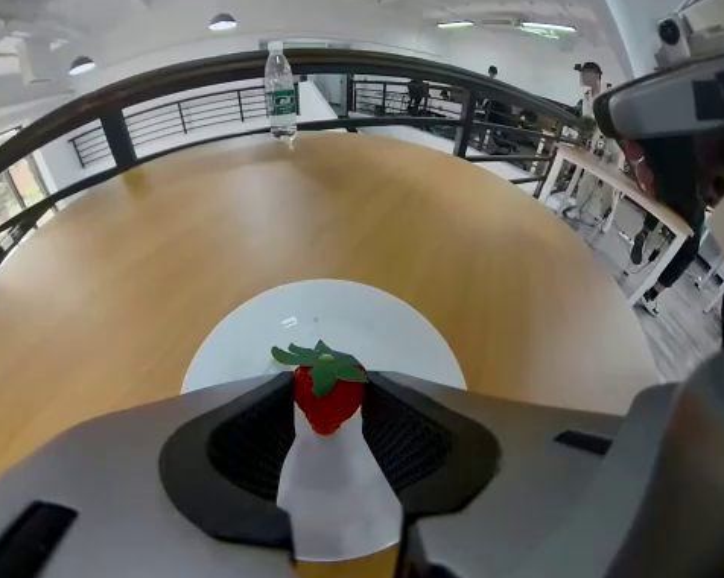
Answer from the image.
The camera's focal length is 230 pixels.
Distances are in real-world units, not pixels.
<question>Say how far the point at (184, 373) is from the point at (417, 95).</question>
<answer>556.9cm</answer>
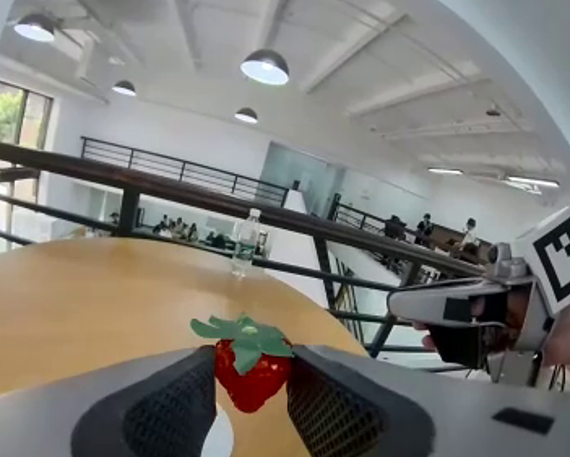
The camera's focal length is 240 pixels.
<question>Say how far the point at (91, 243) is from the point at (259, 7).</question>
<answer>425.8cm</answer>
